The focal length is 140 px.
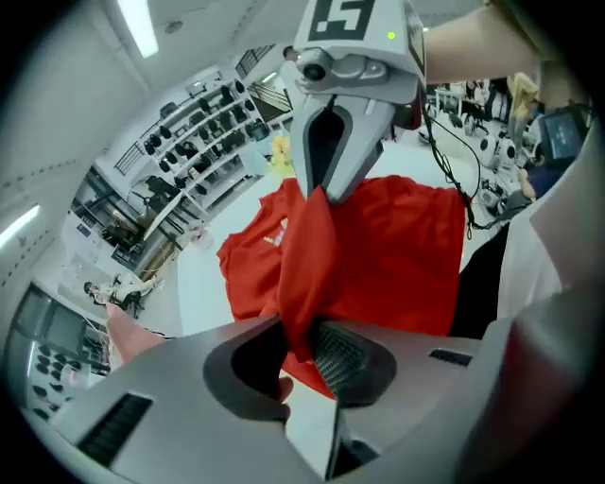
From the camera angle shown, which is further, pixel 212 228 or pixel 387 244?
pixel 212 228

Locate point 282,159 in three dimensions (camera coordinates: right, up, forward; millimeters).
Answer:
(-63, 304, 477)

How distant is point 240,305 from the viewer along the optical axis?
0.202m

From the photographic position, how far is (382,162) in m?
0.333

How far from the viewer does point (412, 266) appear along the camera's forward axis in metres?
0.174

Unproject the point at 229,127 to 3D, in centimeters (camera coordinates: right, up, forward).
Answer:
(-134.7, 221.4, 213.0)

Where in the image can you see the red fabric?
(308, 274)

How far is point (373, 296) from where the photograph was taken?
0.171 meters

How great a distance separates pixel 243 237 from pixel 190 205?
12.877 ft

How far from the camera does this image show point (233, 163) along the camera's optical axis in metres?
3.378

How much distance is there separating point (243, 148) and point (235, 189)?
0.939 meters

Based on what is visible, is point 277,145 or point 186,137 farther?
point 186,137

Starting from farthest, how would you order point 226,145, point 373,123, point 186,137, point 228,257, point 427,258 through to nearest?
point 226,145 → point 186,137 → point 228,257 → point 427,258 → point 373,123

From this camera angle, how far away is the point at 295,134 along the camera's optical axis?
12.0 cm

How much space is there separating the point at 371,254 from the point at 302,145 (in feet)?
0.555

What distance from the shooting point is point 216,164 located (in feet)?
7.602

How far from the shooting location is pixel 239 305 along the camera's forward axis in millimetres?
203

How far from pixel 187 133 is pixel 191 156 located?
1.420ft
